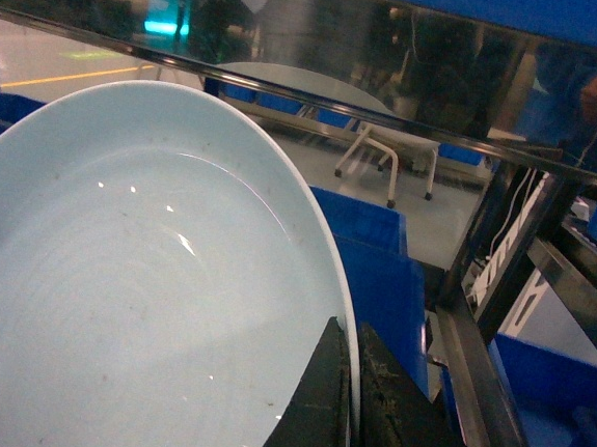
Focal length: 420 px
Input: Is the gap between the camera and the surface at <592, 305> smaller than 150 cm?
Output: yes
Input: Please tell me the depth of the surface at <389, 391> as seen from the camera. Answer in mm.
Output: roughly 73 mm
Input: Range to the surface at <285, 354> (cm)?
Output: roughly 10.8 cm
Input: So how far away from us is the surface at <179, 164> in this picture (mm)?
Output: roughly 137 mm
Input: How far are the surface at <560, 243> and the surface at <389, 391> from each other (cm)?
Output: roughly 90.4 cm
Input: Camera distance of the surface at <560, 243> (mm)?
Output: roughly 819 mm
